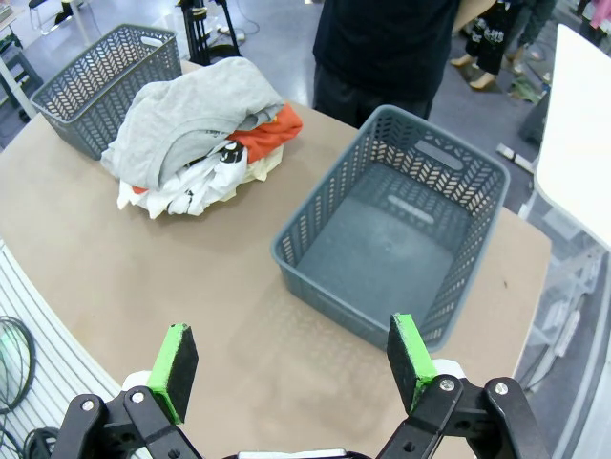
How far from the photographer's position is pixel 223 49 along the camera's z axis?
2.081m

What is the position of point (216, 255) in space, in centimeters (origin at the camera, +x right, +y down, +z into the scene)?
(-13.7, 2.7, 51.8)

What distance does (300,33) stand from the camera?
2.241m

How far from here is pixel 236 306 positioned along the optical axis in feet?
1.587

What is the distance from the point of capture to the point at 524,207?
4.895 ft

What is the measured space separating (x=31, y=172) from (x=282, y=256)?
25.21 inches

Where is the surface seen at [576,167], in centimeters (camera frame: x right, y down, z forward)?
(63.2, -16.4, 62.6)

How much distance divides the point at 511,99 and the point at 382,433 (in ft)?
7.952

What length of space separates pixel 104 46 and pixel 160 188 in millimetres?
508

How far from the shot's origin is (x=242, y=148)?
0.490 m

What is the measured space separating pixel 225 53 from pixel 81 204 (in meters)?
1.936

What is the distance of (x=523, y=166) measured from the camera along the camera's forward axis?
1716 millimetres

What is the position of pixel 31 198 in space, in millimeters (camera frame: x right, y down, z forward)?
(-584, -83, 568)

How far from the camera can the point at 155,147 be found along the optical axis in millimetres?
448

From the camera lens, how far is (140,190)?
48.8cm

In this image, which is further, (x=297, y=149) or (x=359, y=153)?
(x=297, y=149)

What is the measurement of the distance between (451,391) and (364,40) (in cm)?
74.1

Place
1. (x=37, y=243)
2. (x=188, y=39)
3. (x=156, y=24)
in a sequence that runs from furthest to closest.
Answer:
(x=156, y=24)
(x=188, y=39)
(x=37, y=243)

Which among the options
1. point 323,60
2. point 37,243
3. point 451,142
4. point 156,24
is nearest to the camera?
point 451,142

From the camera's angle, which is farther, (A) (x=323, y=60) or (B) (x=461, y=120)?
(B) (x=461, y=120)

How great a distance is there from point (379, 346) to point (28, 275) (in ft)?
2.047

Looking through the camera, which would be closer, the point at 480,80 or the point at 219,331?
the point at 219,331

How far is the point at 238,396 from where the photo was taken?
42.9 centimetres
